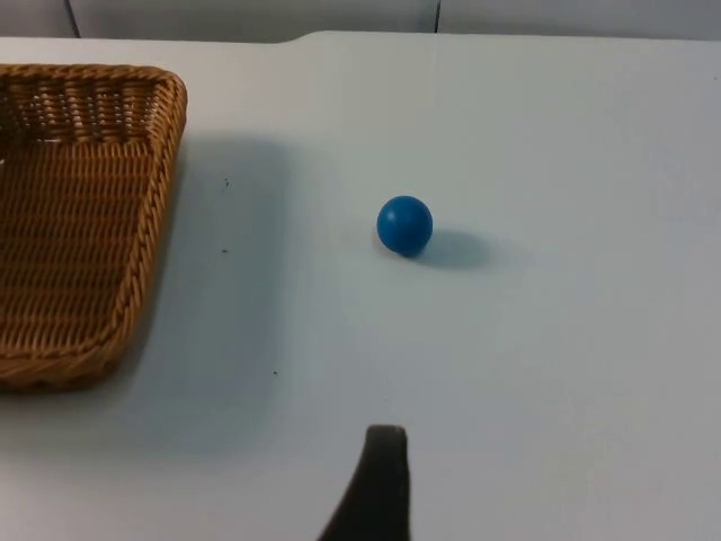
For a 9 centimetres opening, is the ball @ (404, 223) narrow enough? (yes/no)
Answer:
yes
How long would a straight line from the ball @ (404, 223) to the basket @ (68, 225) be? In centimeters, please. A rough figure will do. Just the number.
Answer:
26
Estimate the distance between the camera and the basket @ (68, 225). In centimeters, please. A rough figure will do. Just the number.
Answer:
53
